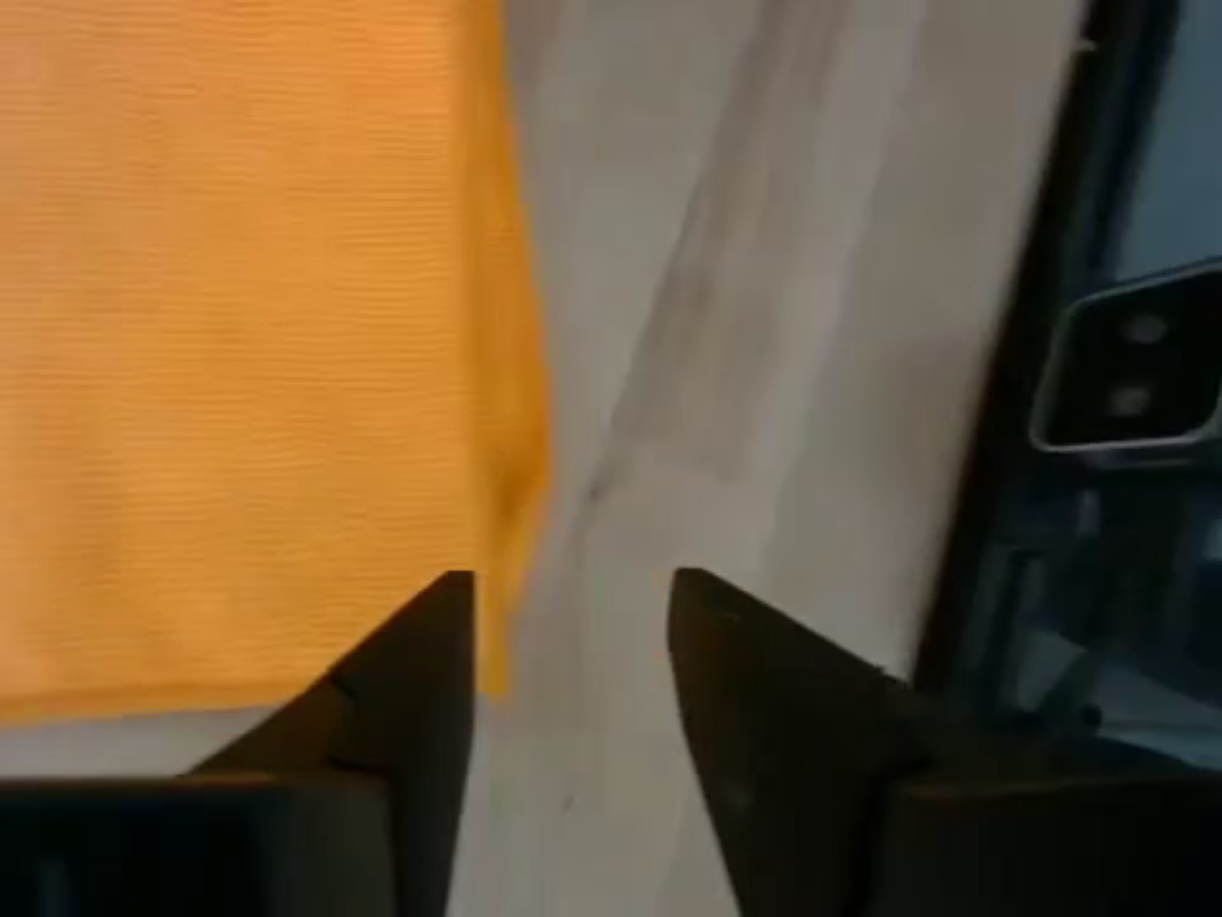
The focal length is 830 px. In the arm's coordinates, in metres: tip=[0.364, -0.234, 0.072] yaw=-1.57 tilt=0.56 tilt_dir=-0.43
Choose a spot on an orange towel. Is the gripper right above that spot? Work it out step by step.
Orange towel: at (113, 383)
Where the gripper would land: (458, 605)
Error right in the image ≈ -0.073 m
Error up in the image ≈ 0.046 m
Image right, in the arm's axes = (cos(yaw), sin(yaw)) = (cos(-1.57), sin(-1.57)) = (0.001, -1.000)
Image up, in the arm's axes = (-sin(yaw), cos(yaw)) = (1.000, 0.001)
Move = error right · image right + error up · image up = -0.073 · (0.001, -1.000) + 0.046 · (1.000, 0.001) = (0.046, 0.073) m
Goal = tip + move = (0.364, -0.234) + (0.046, 0.073) = (0.410, -0.161) m
Distance to move = √(0.046² + 0.073²) = 0.086 m
Lined up (within 0.02 m)? 0.086 ≥ 0.02, so no
